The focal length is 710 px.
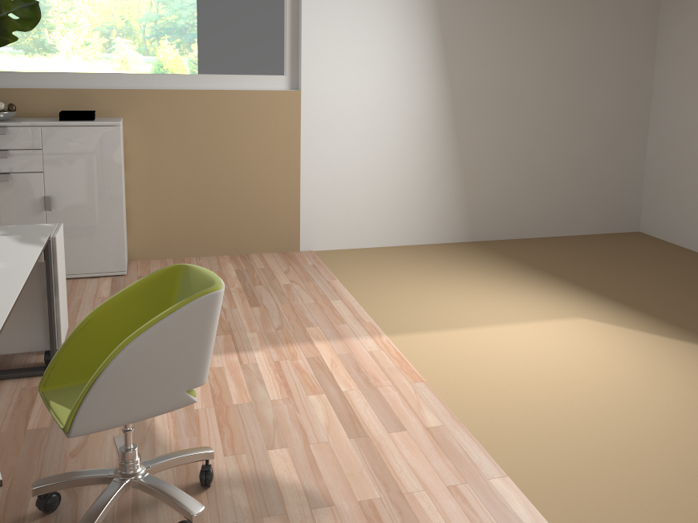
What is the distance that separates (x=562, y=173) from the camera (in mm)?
6286

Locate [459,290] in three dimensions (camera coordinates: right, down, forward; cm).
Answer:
(76, 20, 491)

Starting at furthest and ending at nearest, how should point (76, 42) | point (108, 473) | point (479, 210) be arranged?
point (479, 210) → point (76, 42) → point (108, 473)

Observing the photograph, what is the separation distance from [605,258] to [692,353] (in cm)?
191

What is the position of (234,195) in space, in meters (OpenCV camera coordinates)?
(-0.90, -0.52, 5.53)

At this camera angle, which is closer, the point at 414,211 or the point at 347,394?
the point at 347,394

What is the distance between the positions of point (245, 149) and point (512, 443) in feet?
10.8

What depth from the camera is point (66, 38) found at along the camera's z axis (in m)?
4.99

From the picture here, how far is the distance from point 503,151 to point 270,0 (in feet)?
7.72

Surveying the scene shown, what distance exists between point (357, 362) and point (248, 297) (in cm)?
120

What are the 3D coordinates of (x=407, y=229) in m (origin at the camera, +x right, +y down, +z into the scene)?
(0.50, -0.28, 6.02)

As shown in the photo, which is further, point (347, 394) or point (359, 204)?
point (359, 204)

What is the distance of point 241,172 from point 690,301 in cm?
336

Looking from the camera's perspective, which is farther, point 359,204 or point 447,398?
point 359,204

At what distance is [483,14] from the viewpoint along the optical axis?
5666mm

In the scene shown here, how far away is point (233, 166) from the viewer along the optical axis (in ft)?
17.9

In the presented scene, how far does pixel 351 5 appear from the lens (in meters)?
5.36

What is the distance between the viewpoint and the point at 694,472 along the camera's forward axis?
2.83 m

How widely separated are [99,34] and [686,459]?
4529mm

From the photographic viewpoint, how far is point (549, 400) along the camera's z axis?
3381 mm

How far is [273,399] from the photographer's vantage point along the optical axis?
11.0 feet

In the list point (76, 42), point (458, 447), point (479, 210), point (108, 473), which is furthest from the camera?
point (479, 210)

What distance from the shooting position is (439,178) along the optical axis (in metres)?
5.97
